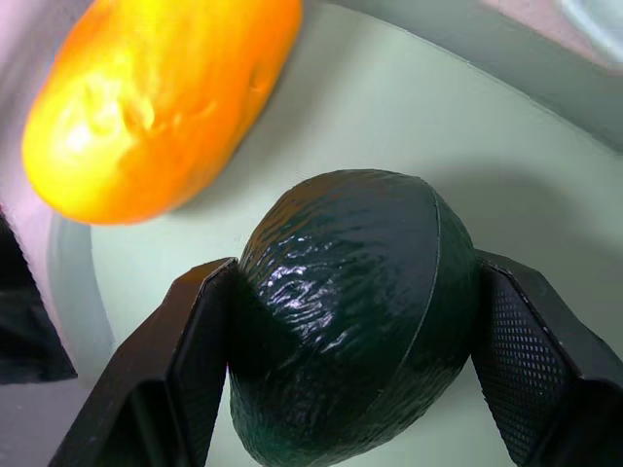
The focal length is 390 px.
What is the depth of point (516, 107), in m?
0.106
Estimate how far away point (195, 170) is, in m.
0.126
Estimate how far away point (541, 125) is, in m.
0.103
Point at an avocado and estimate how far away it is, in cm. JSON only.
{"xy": [351, 323], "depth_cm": 6.6}
